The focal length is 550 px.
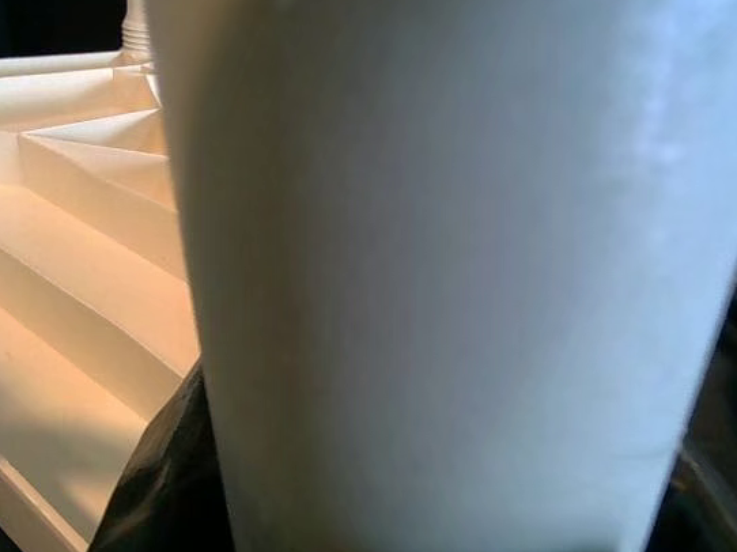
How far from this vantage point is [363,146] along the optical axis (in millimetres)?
46

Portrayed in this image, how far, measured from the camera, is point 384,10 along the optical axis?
4.2 cm

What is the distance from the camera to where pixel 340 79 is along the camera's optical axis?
4.5cm

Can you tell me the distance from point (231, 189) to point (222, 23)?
15mm

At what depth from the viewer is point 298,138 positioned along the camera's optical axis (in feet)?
0.156

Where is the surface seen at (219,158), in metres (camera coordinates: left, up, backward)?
(0.014, 0.011, -0.051)

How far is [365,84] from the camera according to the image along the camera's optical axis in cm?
4.5

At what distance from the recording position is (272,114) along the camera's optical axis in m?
0.047

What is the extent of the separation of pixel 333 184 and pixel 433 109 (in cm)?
1.1

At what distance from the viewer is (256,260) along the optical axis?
5.4 centimetres

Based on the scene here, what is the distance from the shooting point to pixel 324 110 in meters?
0.046

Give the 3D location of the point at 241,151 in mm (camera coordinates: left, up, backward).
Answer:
(12, 11, -50)

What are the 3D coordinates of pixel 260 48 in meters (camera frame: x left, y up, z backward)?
(0.009, 0.019, -0.046)

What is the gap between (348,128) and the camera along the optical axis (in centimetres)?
4.6
